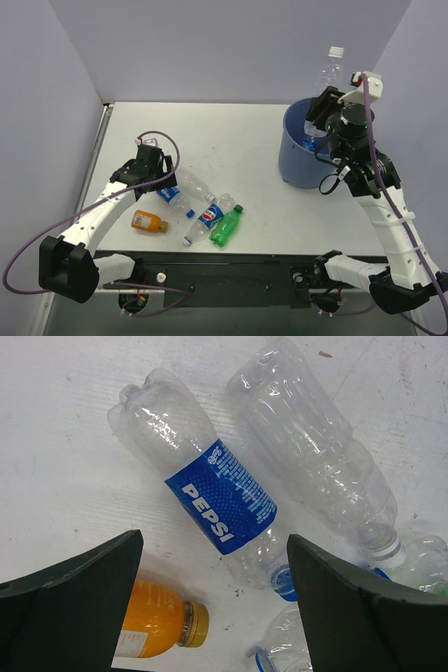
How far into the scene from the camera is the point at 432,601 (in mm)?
64

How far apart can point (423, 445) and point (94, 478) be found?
0.313 m

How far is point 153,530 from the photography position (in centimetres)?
26.0

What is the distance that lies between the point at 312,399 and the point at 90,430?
196 millimetres

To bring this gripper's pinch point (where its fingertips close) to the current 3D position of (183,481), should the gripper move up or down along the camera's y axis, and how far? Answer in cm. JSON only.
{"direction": "up", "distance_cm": 3.6}

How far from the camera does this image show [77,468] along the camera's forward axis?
9.46 inches

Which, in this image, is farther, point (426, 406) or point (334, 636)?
point (426, 406)

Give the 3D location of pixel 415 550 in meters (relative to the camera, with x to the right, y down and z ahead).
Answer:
(0.205, 0.047, 0.290)

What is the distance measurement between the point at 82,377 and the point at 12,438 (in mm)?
79

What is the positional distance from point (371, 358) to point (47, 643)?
29.8 cm

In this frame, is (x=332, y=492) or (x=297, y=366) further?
(x=332, y=492)

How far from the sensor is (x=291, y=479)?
26.1cm

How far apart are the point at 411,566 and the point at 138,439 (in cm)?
30.3

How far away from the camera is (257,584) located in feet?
0.930

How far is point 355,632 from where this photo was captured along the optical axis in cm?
7.7

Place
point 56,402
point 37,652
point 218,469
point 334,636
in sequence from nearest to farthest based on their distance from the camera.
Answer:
point 37,652
point 334,636
point 218,469
point 56,402

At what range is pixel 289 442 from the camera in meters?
0.253

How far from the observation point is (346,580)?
0.085m

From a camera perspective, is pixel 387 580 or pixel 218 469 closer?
pixel 387 580

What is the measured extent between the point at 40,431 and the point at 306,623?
249 millimetres

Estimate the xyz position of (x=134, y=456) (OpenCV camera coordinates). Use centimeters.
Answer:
(-7.8, -4.5, 24.3)

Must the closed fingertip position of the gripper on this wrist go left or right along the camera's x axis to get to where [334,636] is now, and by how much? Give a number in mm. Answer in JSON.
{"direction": "right", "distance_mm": 42}

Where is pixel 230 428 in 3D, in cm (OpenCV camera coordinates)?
(0.7, -7.0, 24.5)

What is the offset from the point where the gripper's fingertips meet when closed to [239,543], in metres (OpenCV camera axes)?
(0.018, 0.011, 0.066)

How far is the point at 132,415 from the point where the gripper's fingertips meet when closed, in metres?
0.103

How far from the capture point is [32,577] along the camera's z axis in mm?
82

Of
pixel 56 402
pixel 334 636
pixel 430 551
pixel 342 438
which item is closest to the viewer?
pixel 334 636
